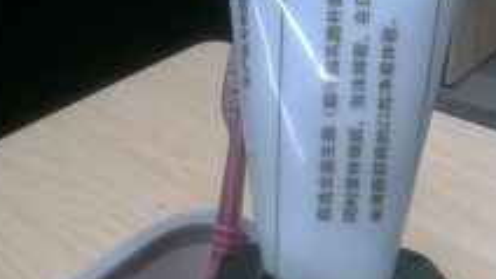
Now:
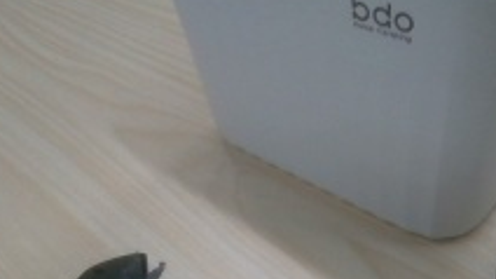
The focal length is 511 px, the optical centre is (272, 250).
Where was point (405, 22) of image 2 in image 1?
out of view
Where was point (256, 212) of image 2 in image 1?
out of view
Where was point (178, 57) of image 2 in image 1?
out of view
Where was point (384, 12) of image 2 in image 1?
out of view
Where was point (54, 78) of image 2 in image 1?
out of view
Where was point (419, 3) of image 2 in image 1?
out of view
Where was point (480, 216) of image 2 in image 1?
out of view
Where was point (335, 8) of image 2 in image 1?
out of view
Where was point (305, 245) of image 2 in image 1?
out of view
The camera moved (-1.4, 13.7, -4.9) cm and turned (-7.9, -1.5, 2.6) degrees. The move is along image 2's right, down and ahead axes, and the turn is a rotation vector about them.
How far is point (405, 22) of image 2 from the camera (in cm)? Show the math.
In image 1: out of view, so can't triangulate
Depth ≈ 13.9 cm
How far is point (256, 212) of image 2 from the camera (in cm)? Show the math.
In image 1: out of view, so can't triangulate
Depth ≈ 23.7 cm
